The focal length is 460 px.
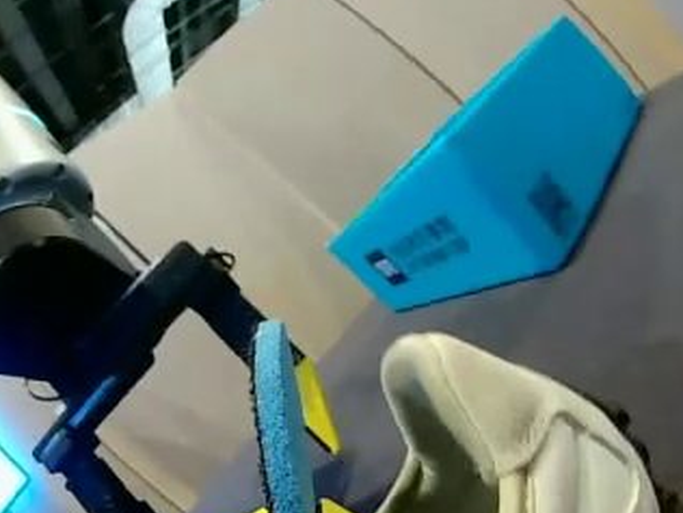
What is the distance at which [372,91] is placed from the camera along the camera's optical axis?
6.244 feet

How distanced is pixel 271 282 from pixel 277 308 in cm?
10.3

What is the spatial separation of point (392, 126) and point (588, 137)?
1585 mm

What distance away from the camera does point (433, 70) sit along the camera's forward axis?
1.904 m

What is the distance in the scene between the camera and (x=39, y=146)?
0.211 metres

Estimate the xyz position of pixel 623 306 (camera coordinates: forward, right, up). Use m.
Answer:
(0.239, 0.172, -0.023)

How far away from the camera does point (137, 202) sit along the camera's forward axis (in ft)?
5.181

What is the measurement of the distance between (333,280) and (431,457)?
167.8 centimetres

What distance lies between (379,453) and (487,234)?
20.9 cm

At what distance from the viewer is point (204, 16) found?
5.722 m

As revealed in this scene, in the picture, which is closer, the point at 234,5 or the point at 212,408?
the point at 212,408

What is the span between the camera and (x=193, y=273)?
0.184m

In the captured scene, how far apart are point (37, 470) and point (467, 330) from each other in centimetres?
189.0

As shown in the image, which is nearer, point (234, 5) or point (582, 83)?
point (582, 83)

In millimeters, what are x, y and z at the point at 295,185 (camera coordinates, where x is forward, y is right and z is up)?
(1897, -191, 303)

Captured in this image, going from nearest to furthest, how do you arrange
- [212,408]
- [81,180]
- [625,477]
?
[625,477] < [81,180] < [212,408]

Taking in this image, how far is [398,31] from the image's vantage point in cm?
188.2

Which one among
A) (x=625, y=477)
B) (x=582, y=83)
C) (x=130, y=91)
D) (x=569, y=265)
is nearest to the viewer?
(x=625, y=477)

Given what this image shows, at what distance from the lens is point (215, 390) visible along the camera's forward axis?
5.024 ft

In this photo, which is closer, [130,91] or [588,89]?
[588,89]

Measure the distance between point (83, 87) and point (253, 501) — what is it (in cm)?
626.5

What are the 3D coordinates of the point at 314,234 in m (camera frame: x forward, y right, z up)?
(1.839, -0.108, 0.088)

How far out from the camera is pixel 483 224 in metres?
0.380
